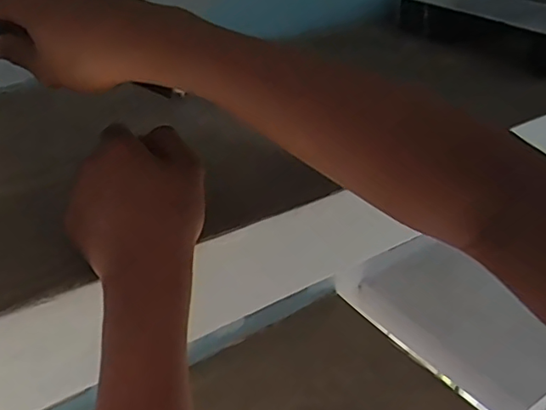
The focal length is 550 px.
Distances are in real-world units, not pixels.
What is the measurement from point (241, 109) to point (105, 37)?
0.093 metres

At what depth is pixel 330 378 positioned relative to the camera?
102.3 cm

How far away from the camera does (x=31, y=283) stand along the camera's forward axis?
0.346 m

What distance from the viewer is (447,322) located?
112.9 centimetres

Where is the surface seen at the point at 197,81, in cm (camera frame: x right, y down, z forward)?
(-4.6, -7.5, 33.0)

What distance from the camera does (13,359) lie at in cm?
33.5

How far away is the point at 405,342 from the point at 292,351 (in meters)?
0.261

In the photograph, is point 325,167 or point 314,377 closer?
point 325,167

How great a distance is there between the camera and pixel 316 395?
3.224 ft

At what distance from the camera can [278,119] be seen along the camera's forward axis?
34.2 cm

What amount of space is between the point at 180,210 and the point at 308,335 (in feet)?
2.669

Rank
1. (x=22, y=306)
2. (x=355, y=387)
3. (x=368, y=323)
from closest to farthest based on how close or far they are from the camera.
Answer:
(x=22, y=306) < (x=355, y=387) < (x=368, y=323)

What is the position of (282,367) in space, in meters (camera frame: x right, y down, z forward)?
(0.016, 0.299, 1.029)

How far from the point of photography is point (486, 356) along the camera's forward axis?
1111 millimetres

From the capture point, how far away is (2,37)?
14.02 inches

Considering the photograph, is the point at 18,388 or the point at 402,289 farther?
the point at 402,289

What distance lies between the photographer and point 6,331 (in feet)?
1.065

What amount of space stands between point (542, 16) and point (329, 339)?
667 mm

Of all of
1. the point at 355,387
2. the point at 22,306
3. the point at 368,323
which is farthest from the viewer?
the point at 368,323

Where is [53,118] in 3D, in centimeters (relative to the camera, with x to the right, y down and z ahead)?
(-22.9, -9.0, 55.4)

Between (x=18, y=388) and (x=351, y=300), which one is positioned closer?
(x=18, y=388)

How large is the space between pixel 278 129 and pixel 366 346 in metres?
0.810

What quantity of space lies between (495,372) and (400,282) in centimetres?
24.3
